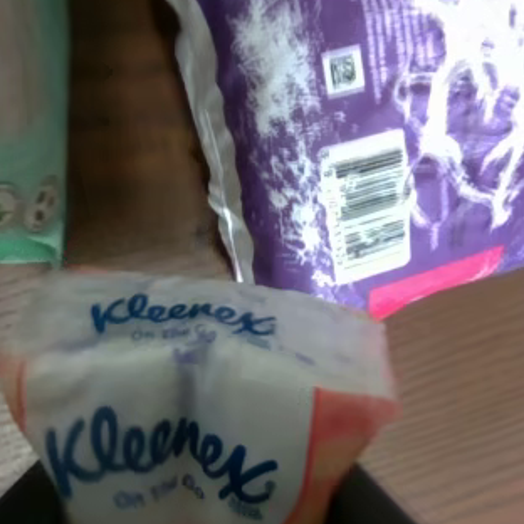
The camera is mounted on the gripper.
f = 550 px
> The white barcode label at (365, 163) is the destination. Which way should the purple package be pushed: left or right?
Left
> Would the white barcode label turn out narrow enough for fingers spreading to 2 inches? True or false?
True
